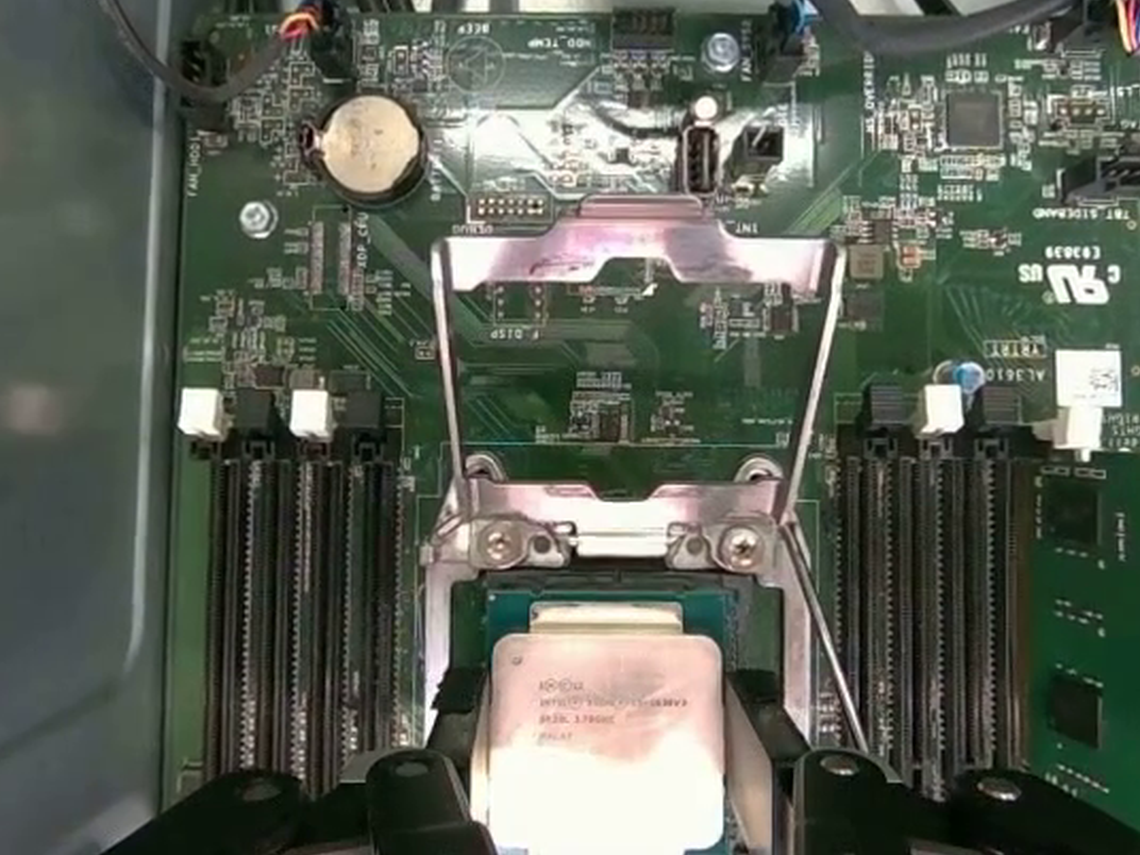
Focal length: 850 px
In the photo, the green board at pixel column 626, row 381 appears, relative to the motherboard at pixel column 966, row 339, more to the left.
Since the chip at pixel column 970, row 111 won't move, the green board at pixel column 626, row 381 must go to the right in the image to meet it.
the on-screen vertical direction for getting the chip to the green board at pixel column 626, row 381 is down
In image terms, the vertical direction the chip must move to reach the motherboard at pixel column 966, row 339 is down.
